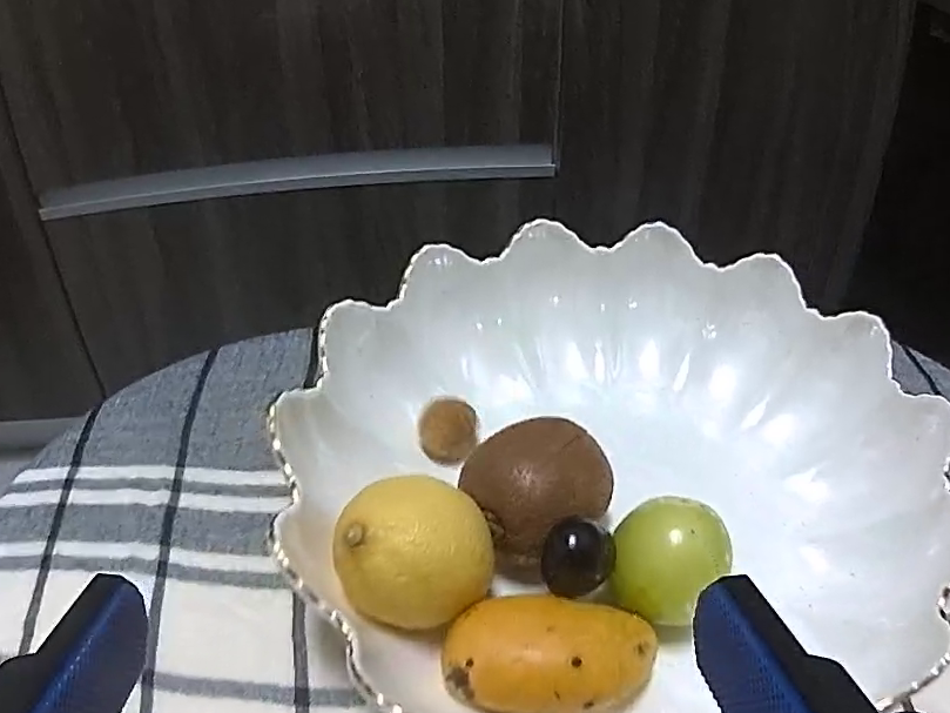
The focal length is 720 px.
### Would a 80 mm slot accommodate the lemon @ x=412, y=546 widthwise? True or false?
True

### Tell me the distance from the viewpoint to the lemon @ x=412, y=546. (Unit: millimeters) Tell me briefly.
The camera sees the lemon @ x=412, y=546 at a depth of 225 mm.

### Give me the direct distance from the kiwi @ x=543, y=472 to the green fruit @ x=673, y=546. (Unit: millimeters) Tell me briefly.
The actual distance between the kiwi @ x=543, y=472 and the green fruit @ x=673, y=546 is close to 56 mm.

